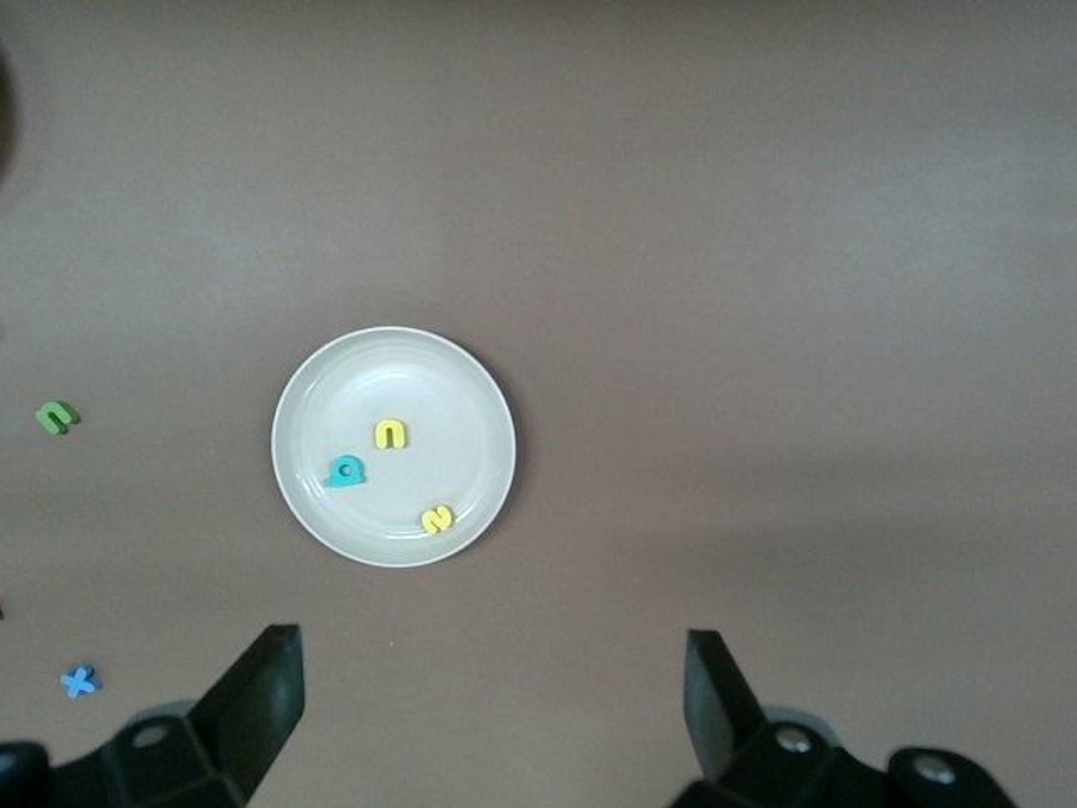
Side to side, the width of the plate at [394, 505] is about 19.9 centimetres.
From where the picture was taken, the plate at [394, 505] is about 55.4 centimetres away.
